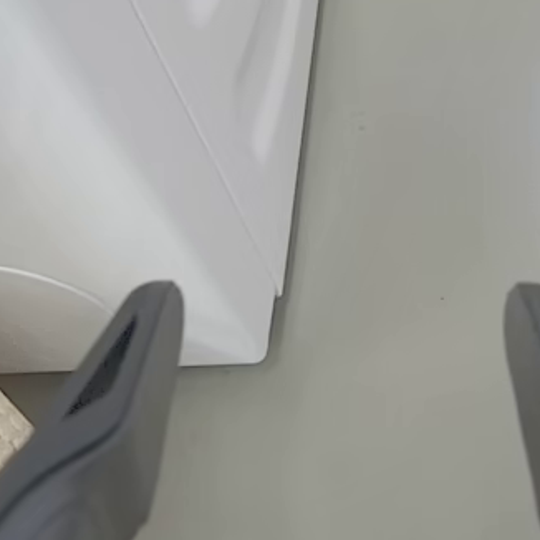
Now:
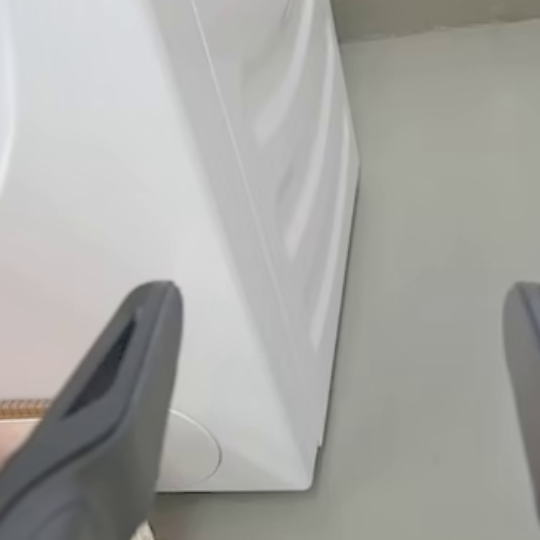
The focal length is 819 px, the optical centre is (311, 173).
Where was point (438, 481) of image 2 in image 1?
[439, 337]
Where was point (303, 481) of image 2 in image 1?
[253, 350]
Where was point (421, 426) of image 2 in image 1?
[415, 258]
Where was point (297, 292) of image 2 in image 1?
[221, 89]
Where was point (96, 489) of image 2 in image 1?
on the gripper
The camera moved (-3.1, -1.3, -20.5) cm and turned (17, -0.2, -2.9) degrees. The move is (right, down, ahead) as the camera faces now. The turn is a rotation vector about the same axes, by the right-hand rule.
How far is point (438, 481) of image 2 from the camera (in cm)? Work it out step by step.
Match in image 1: (439, 337)
Lens distortion: small
With the camera's turn undone = (439, 337) rotated by (-17, 0.2, 2.9) degrees = (441, 622)
Disparity in y = 622 - 481 = 141 px
Pixels from centre = 622 - 173 = 449 px
Depth = (focal length · move down - pixels from centre · move ahead) / disparity = (819 · (-1.3) - 449 · (-20.5)) / 141 = (-1064.7 - (-9204.5)) / 141 = 8139.8 / 141 = 57.7 cm
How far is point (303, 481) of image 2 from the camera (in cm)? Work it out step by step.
Match in image 1: (253, 350)
Lens distortion: small
With the camera's turn undone = (253, 350) rotated by (-17, 0.2, 2.9) degrees = (233, 627)
Disparity in y = 627 - 481 = 146 px
Pixels from centre = 627 - 173 = 454 px
Depth = (focal length · move down - pixels from centre · move ahead) / disparity = (819 · (-1.3) - 454 · (-20.5)) / 146 = (-1064.7 - (-9307)) / 146 = 8242.3 / 146 = 56.5 cm
